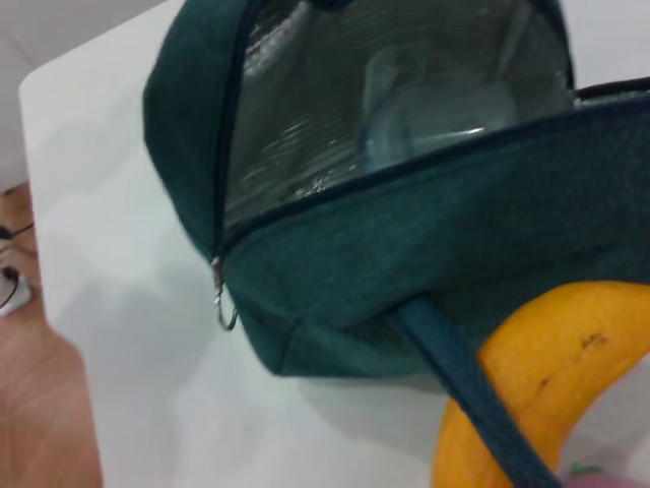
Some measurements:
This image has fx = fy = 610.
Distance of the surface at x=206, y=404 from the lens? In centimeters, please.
40.7 cm
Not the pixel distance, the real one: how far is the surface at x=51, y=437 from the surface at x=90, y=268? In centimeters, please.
104.1 cm
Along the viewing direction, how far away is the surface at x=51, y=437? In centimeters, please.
137.4 cm
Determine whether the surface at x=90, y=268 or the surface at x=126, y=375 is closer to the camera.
the surface at x=126, y=375
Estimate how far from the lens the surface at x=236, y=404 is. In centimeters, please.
40.1 cm
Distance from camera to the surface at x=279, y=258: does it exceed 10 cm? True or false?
true
